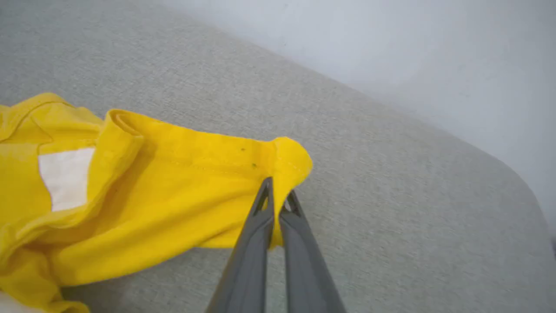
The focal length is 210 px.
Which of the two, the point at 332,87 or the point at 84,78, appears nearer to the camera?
the point at 84,78

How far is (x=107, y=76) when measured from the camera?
203 millimetres

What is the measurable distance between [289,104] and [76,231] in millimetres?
212

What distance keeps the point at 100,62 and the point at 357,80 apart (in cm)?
39.1

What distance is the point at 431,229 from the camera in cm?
21.8

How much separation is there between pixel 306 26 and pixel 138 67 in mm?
269

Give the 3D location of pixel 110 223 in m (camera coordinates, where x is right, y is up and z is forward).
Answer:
(-0.098, -0.040, 0.124)

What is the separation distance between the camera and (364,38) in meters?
0.342

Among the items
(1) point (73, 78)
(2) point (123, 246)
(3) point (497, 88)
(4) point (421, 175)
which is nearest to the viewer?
(2) point (123, 246)

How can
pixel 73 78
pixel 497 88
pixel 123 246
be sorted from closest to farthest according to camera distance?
pixel 123 246, pixel 73 78, pixel 497 88

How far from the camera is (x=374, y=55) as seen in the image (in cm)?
35.9

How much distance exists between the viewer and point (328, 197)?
7.87 inches

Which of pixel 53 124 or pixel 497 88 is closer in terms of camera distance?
pixel 53 124

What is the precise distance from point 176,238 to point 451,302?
241 millimetres

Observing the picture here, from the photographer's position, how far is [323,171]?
0.213 m

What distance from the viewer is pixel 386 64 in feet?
1.194

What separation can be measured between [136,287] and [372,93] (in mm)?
451

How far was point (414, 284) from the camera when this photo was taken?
18.3cm

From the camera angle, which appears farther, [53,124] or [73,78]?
[73,78]

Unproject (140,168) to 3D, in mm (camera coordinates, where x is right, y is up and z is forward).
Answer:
(-83, -8, 130)

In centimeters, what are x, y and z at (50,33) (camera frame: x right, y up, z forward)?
(-24.3, 13.2, 21.5)

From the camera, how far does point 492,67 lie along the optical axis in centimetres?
30.8

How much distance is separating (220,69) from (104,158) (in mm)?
172
